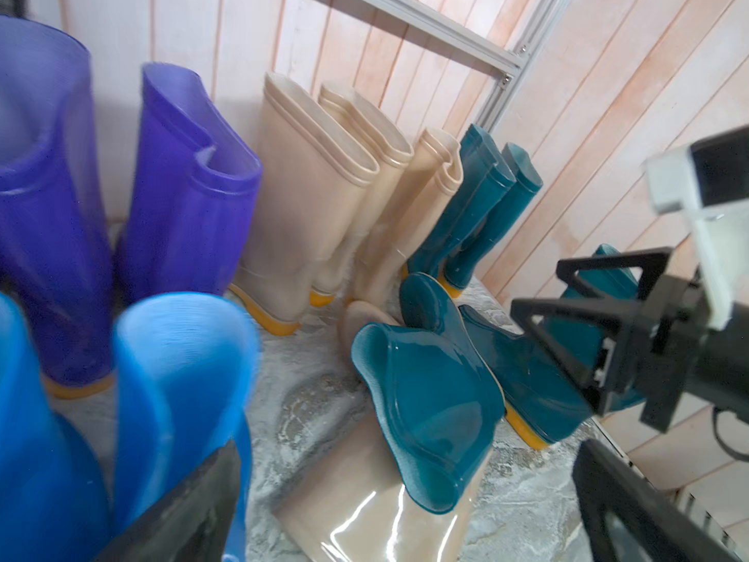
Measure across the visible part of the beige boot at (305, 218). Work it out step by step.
Physical span ≈ 26.2 cm
Edges: (286, 334), (324, 111)
Span in pixels = √((324 - 286)² + (334 - 111)²) = 226 px
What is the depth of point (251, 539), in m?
0.307
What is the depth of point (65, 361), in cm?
28.8
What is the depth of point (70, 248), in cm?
21.2
